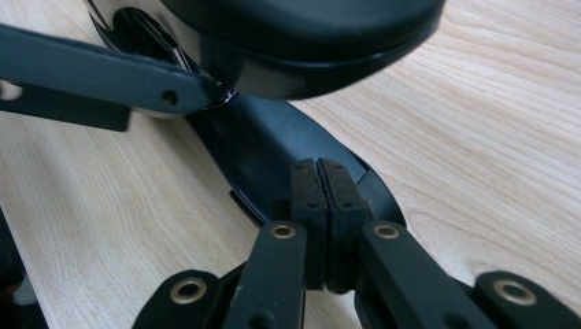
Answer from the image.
Say the depth of the surface at (x=473, y=198).
A. 12.3 cm
B. 8.4 cm
C. 18.0 cm
D. 5.8 cm
A
the depth at the surface at (x=285, y=155)?
A. 6.4 cm
B. 12.3 cm
B
What depth does the camera see the surface at (x=50, y=250) at?
A. 13.2 cm
B. 7.5 cm
A
Give the depth of the surface at (x=173, y=269) relative to the camera.
A. 23.9 cm
B. 12.2 cm
C. 6.2 cm
D. 3.2 cm
B
What is the true 3D distance from the surface at (x=50, y=250) to the surface at (x=473, y=198)?
A. 18.5 cm
B. 35.8 cm
A
Is it the surface at (x=266, y=104) or the surface at (x=473, y=221) that's closer to the camera?
A. the surface at (x=266, y=104)
B. the surface at (x=473, y=221)
B
how far between the surface at (x=173, y=269) and the surface at (x=266, y=104)
A. 2.7 cm
B. 14.4 cm
C. 4.7 cm
D. 8.3 cm
D
